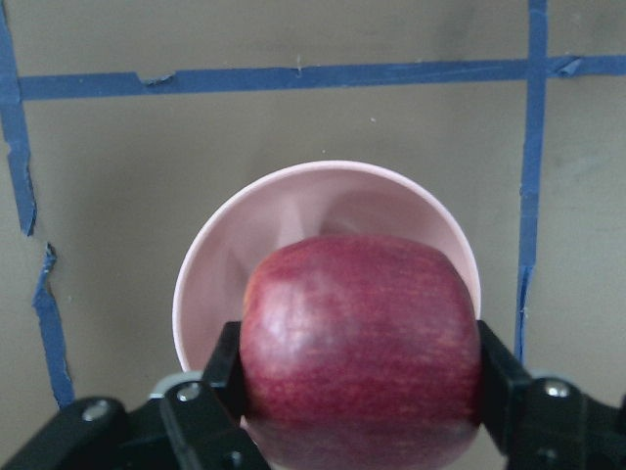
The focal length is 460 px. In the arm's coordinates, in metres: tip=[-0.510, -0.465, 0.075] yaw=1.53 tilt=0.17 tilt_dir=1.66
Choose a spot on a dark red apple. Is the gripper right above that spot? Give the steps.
Dark red apple: pixel (361, 343)
Going straight down, the gripper lands at: (353, 344)
Error right in the image ~ -0.008 m
Error up in the image ~ 0.021 m
Image right, in the arm's axes = (cos(yaw), sin(yaw)) = (cos(1.53), sin(1.53)) = (0.041, 0.999)
Image up, in the arm's axes = (-sin(yaw), cos(yaw)) = (-0.999, 0.041)
Move = error right * image right + error up * image up = -0.008 * (0.041, 0.999) + 0.021 * (-0.999, 0.041) = (-0.021, -0.007) m
Goal = tip + move = (-0.510, -0.465) + (-0.021, -0.007) = (-0.531, -0.472) m
Distance to move = sqrt((-0.021)**2 + (-0.007)**2) = 0.022 m
Lined up (within 0.02 m)? 0.022 >= 0.02, so no
